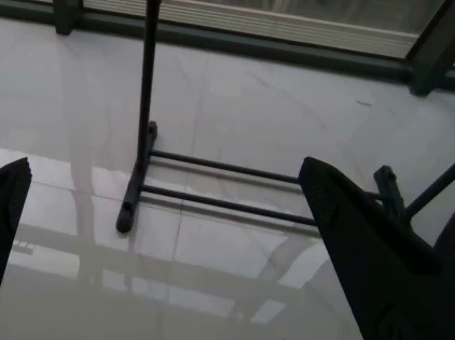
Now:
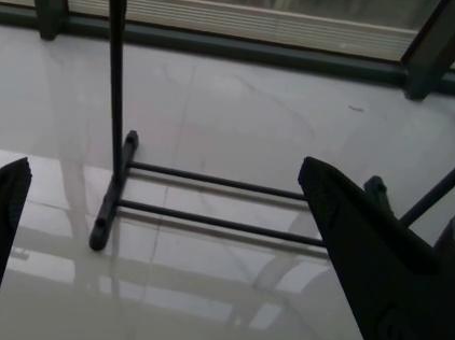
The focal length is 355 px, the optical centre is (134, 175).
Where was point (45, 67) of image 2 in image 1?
[62, 60]
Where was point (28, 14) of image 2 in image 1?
[45, 10]
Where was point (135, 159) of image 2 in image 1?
[155, 148]
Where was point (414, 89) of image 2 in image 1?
[418, 86]
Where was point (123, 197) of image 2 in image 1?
[146, 183]
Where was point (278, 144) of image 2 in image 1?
[290, 136]
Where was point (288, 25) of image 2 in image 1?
[297, 22]
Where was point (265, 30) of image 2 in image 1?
[275, 28]
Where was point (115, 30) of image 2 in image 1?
[152, 19]
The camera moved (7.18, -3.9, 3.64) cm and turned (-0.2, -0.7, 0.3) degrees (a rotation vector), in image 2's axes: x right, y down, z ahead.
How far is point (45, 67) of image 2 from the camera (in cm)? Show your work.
Same point in image 1: (62, 60)
Lens distortion: small
With the camera's turn undone = (62, 60) rotated by (0.2, 0.7, -0.3) degrees = (66, 59)
Shift in x = 66 - 45 = 21 px
Pixels from centre = 66 - 134 = -68 px
Depth = (focal length * move right - pixels from centre * move ahead) / shift = (355 * 7.18 - (-68) * 3.64) / 21 = (2548.9 - (-247.52)) / 21 = 2796.42 / 21 = 133.2 cm
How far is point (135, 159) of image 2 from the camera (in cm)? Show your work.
Same point in image 1: (155, 148)
Lens distortion: small
With the camera's turn undone = (155, 148) rotated by (0.2, 0.7, -0.3) degrees = (159, 147)
Shift in x = 159 - 135 = 24 px
Pixels from centre = 159 - 134 = 25 px
Depth = (focal length * move right - pixels from centre * move ahead) / shift = (355 * 7.18 - 25 * 3.64) / 24 = (2548.9 - 91) / 24 = 2457.9 / 24 = 102.4 cm
